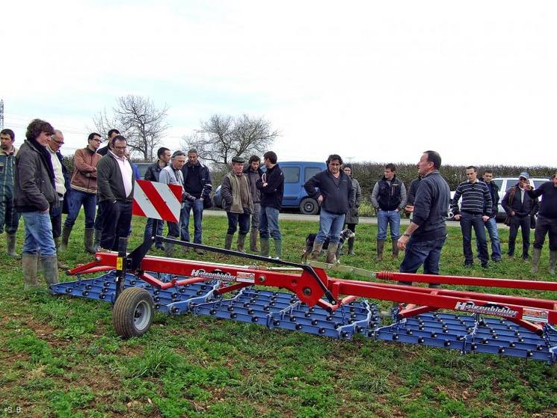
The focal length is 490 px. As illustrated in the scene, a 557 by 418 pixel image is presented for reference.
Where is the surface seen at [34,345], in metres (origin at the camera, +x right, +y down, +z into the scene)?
(-2.15, 1.20, 4.28)

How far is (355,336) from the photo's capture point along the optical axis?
5066 millimetres

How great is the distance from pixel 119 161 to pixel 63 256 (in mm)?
2185

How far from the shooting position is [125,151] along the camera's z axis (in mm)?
7422

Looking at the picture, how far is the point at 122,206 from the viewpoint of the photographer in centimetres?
737

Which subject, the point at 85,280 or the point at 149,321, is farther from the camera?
the point at 85,280

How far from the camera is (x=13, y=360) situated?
13.2ft

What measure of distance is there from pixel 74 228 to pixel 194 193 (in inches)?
173

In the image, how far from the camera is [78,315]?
5.12 metres

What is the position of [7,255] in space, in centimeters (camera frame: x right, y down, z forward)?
(-450, 77, 806)

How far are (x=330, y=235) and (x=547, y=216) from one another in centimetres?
423

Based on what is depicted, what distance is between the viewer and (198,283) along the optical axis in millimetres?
6242

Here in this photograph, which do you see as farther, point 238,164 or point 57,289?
point 238,164

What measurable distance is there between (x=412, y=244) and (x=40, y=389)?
13.9 feet

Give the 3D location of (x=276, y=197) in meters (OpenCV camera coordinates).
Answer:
(-0.04, -0.22, 9.38)

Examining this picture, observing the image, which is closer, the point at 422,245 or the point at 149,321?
the point at 149,321

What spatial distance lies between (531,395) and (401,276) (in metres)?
1.71

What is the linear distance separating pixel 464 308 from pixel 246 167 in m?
6.47

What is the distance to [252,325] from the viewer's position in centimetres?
515

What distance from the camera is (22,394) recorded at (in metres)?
3.47

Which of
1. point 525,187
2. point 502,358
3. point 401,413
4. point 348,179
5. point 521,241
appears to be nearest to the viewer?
point 401,413

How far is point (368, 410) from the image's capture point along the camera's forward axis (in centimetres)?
360

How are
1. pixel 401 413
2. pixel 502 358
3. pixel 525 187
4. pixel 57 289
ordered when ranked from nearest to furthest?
pixel 401 413, pixel 502 358, pixel 57 289, pixel 525 187
